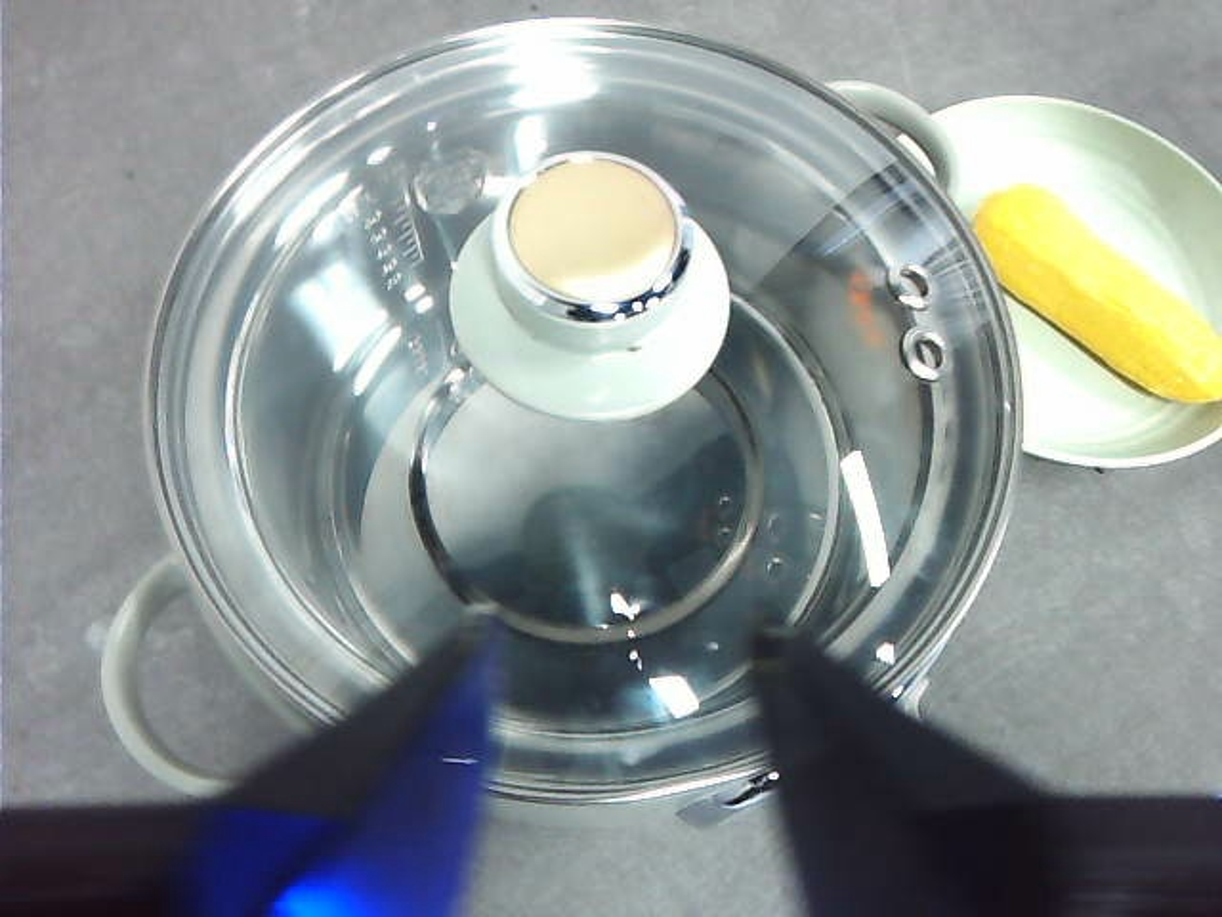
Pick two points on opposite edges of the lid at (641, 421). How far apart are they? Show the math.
Actual span ≈ 24.2 cm
Edge pixels: (146, 391), (1020, 445)
Span in pixels = √((1020 - 146)² + (445 - 391)²) = 876 px
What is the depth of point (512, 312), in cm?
20.9
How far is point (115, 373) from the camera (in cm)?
39.0
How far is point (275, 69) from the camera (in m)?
0.458
